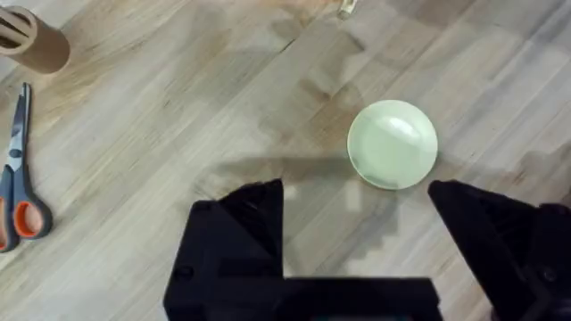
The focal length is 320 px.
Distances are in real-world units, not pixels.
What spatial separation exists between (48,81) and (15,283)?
0.836 ft

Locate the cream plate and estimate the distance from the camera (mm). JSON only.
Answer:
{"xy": [393, 144], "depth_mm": 416}

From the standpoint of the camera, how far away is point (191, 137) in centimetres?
41.6

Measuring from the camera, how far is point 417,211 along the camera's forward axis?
412 millimetres

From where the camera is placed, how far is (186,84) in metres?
0.42

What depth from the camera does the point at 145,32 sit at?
42.9 cm

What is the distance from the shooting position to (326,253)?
1.328 feet

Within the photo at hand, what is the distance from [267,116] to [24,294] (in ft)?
1.21

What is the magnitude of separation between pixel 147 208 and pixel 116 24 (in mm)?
246

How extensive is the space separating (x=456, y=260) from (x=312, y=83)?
0.948 ft

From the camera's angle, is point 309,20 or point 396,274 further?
point 309,20

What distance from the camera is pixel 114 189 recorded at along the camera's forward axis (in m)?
0.41

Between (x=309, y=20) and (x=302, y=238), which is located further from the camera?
(x=309, y=20)

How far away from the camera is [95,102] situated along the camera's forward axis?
419mm

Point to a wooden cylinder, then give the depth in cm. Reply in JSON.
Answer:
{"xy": [35, 40], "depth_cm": 36.9}

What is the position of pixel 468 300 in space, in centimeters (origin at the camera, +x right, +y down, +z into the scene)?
(23.0, 16.9, 40.2)

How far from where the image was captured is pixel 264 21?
0.43 metres

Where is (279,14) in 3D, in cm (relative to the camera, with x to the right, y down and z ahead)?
(-0.4, -19.9, 43.5)
